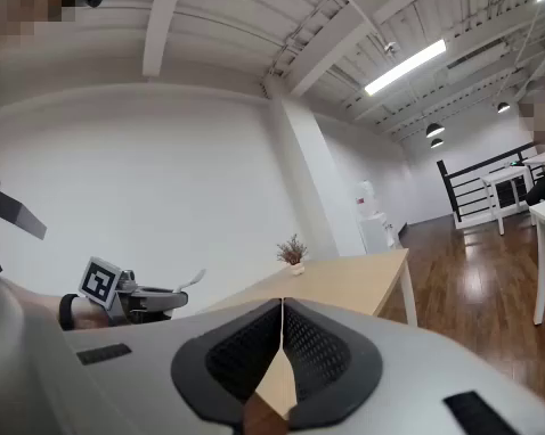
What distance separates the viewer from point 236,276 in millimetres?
1110

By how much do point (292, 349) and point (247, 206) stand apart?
120.3 cm

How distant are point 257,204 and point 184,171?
0.58 m

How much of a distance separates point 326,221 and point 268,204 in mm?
543

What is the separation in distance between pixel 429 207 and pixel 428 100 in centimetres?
271.7

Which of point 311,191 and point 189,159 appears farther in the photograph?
point 311,191

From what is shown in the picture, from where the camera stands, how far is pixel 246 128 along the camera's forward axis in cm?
142.3

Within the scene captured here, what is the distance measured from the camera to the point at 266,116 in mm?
1590

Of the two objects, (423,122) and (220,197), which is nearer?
(220,197)

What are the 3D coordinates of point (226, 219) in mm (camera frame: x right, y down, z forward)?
(-316, 13, 1160)

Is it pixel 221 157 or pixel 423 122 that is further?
pixel 423 122

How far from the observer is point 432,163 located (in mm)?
3345

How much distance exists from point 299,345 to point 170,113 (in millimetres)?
1527

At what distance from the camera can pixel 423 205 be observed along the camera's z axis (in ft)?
12.08

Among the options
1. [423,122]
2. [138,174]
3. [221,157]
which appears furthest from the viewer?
[423,122]

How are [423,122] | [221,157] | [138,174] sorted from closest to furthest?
[138,174] < [221,157] < [423,122]

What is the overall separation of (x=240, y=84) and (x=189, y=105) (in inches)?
26.11

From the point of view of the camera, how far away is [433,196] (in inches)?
136.20

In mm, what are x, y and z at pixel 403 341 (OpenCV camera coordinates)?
(50, 50, 50)

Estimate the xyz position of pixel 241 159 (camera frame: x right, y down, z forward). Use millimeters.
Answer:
(-254, -459, 1322)

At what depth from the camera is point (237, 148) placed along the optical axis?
1328 millimetres

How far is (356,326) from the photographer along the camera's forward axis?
0.226 feet

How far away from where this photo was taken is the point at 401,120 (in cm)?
307.7
